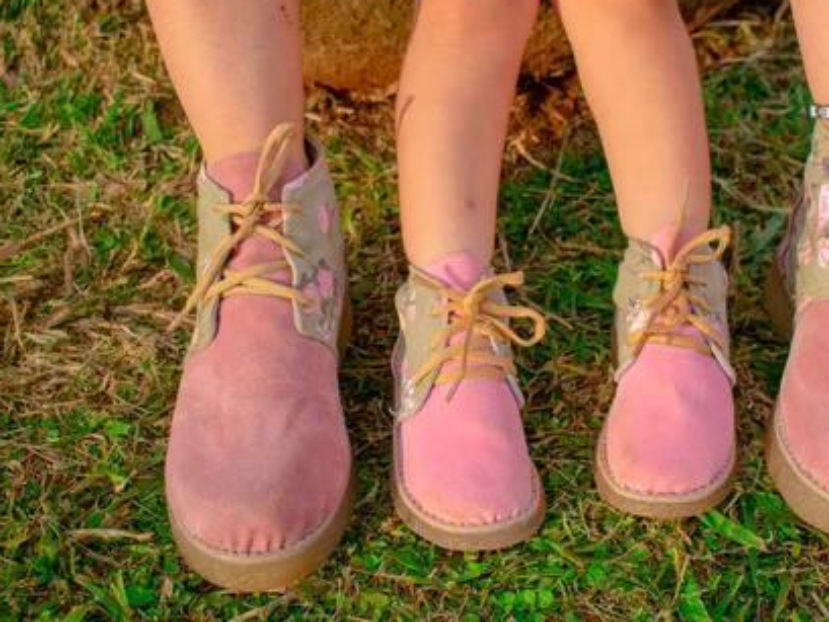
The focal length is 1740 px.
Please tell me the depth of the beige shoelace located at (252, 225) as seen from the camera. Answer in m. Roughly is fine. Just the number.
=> 1.03
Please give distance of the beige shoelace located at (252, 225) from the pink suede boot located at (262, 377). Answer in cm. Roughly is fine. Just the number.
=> 9
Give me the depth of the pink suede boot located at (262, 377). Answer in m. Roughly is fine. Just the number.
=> 1.01
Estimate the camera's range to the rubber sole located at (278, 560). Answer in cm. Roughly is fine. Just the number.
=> 97
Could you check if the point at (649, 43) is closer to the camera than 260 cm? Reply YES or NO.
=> YES.
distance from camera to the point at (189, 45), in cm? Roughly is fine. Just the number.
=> 102
